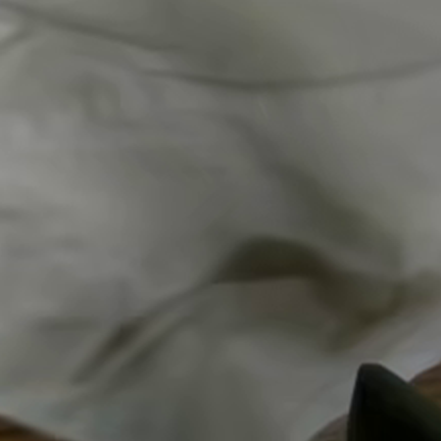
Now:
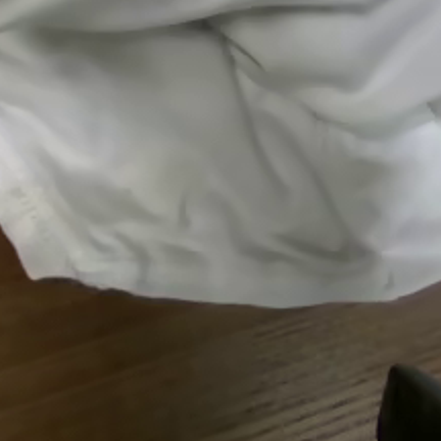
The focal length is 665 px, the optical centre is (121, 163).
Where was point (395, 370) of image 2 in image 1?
on the gripper
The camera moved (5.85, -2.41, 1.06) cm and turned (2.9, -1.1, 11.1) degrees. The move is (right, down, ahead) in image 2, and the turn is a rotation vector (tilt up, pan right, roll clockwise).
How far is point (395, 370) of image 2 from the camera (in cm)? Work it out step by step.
Match in image 1: it moves with the camera, so can't triangulate
Depth by eye ≈ 9.1 cm
